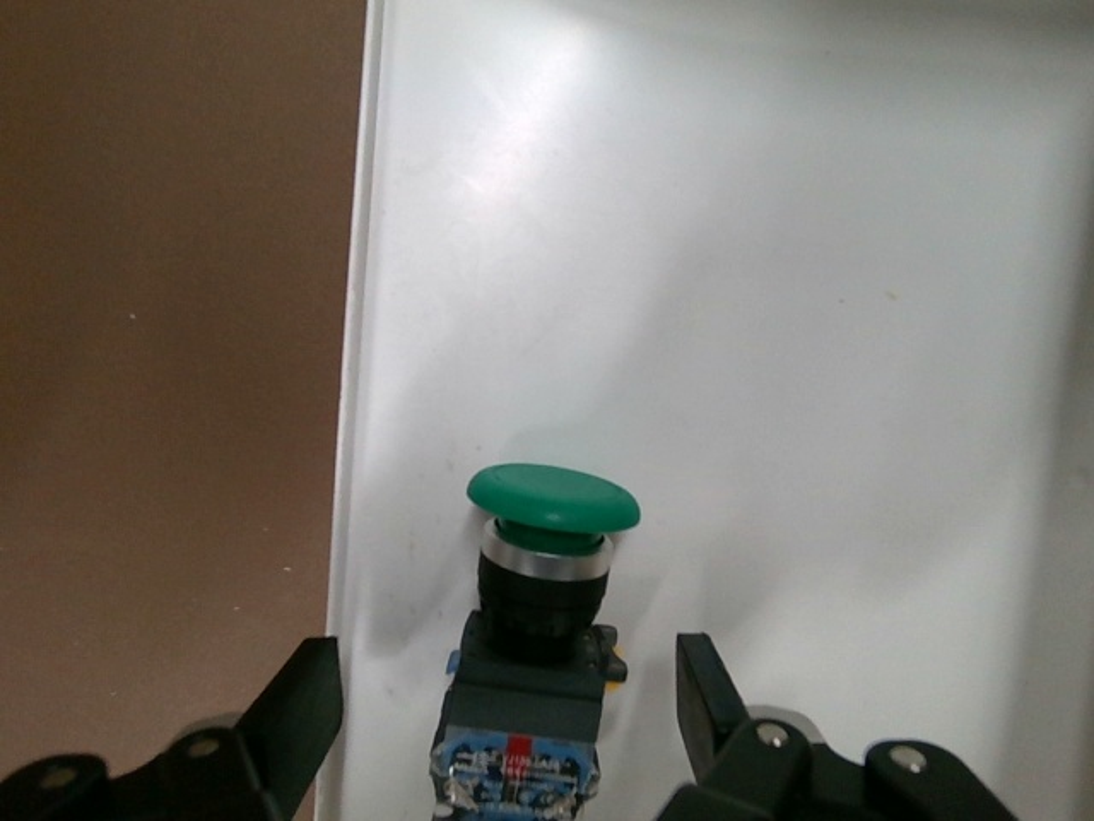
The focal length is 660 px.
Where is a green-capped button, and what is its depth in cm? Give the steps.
Position in the image: (559, 512)
Endpoints: (469, 496), (635, 523)
Apparent size = sqrt((635 - 469)^2 + (523 - 496)^2) = 168 px
Actual size: about 3.6 cm
Distance = focal length * actual size / apparent size = 660 * 3.6 / 168 = 14.1 cm
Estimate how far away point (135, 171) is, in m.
0.239
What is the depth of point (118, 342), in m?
0.245
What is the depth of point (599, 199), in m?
0.162
